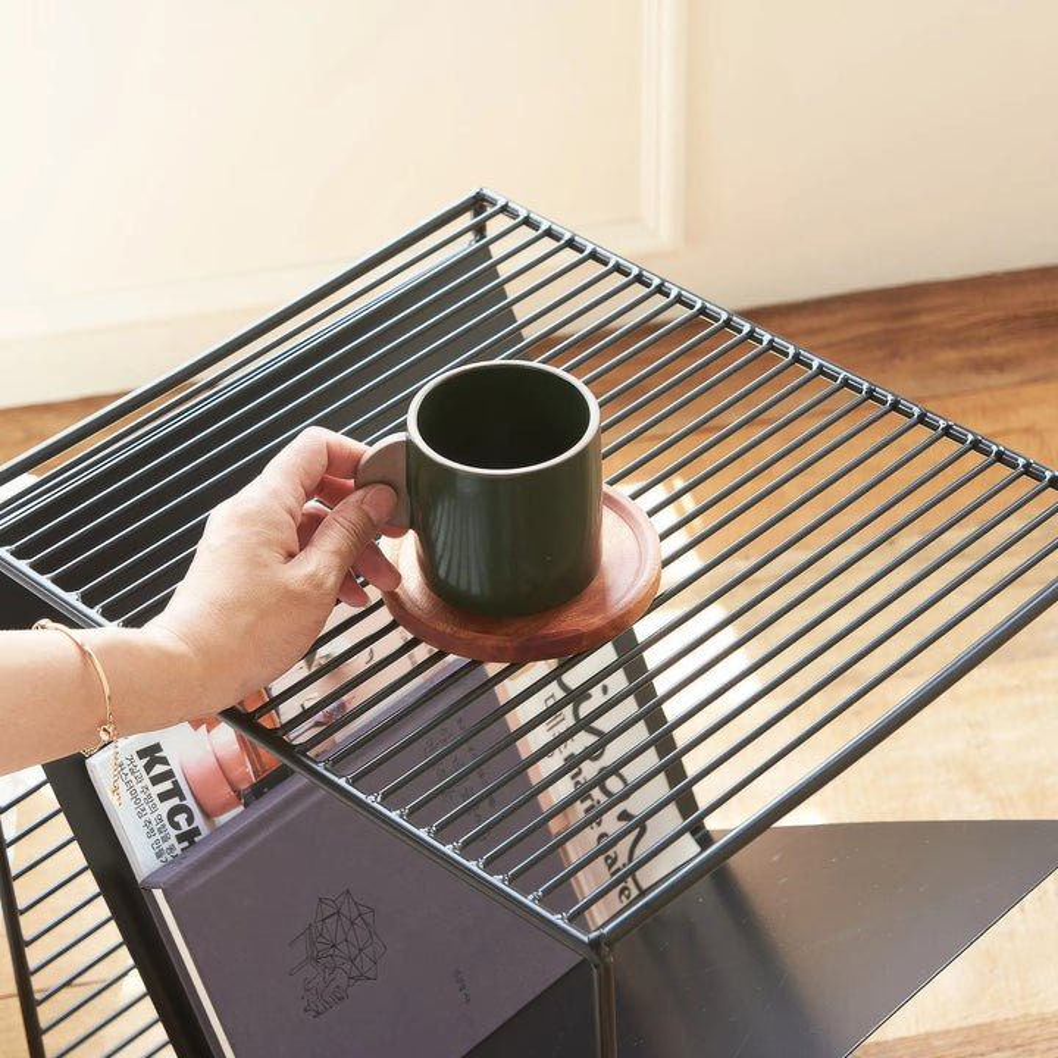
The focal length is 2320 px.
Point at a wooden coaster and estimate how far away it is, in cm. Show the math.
Position in the image: (547, 626)
Endpoints: (409, 629), (659, 570)
Span in the image = √((659 - 409)² + (629 - 570)²) = 257 px
Actual span ≈ 10.9 cm
Distance from the camera = focal length · actual span / span in the image = 2320 · 10.9 / 257 = 98.4 cm
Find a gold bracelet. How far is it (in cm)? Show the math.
Position in the image: (105, 684)
Endpoints: (63, 625), (119, 803)
Span in the image = √((119 - 63)² + (803 - 625)²) = 187 px
Actual span ≈ 7.6 cm
Distance from the camera = focal length · actual span / span in the image = 2320 · 7.6 / 187 = 94.3 cm
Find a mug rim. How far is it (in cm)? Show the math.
Position in the image: (504, 470)
Endpoints: (407, 423), (600, 415)
Span in the image = √((600 - 407)² + (423 - 415)²) = 193 px
Actual span ≈ 7.9 cm
Distance from the camera = focal length · actual span / span in the image = 2320 · 7.9 / 193 = 95.0 cm
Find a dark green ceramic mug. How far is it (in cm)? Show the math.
Position in the image: (498, 487)
Endpoints: (478, 363), (519, 613)
Span in the image = √((519 - 478)² + (613 - 363)²) = 253 px
Actual span ≈ 10.6 cm
Distance from the camera = focal length · actual span / span in the image = 2320 · 10.6 / 253 = 97.2 cm
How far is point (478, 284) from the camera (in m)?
1.186
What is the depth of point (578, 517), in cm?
95.6
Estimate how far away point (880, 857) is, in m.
1.289
